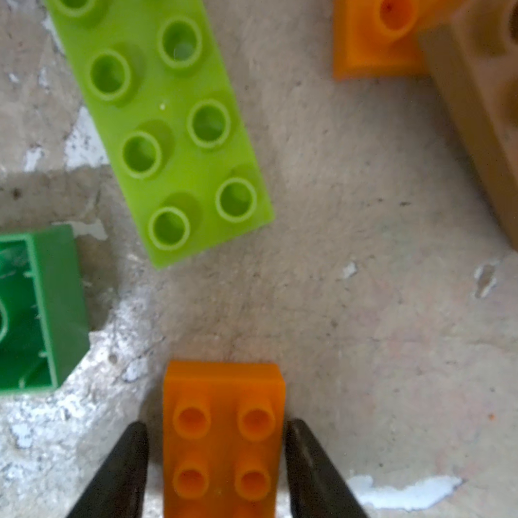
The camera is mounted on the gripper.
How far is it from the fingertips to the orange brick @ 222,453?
Approximately 10 millimetres.
